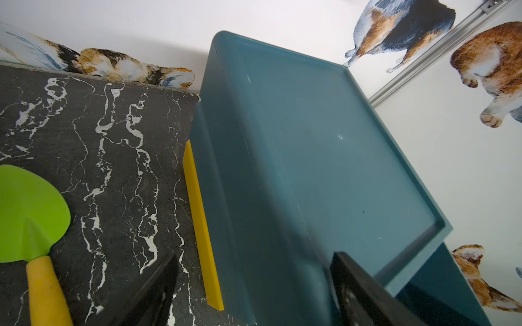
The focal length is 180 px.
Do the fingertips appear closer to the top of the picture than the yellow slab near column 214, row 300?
Yes.

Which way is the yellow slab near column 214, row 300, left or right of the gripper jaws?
Going by the photo, left.

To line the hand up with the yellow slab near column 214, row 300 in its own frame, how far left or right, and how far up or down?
It's 4.5 cm left and 13.5 cm down.

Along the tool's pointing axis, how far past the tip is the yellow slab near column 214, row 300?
Close to 5.2 cm.

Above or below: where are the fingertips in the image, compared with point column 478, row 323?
In the image, the fingertips are above point column 478, row 323.

